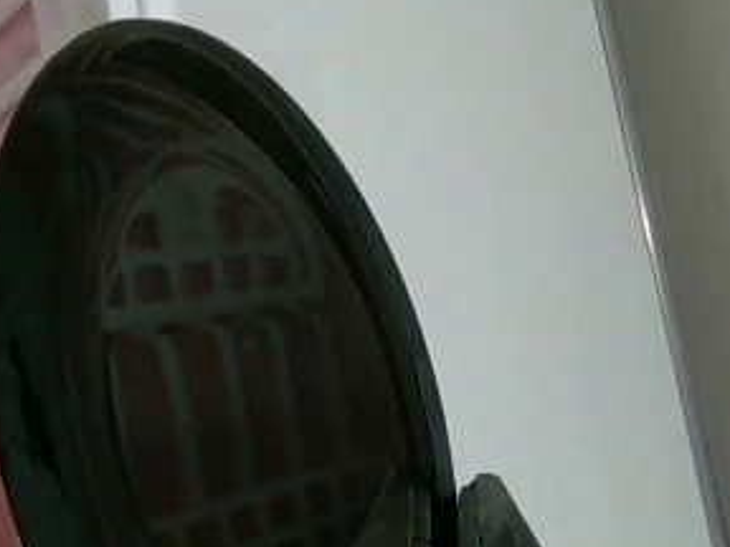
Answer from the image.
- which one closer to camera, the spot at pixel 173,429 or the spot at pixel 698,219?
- the spot at pixel 173,429
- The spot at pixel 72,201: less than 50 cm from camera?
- yes
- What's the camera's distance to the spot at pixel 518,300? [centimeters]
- 49.2 cm
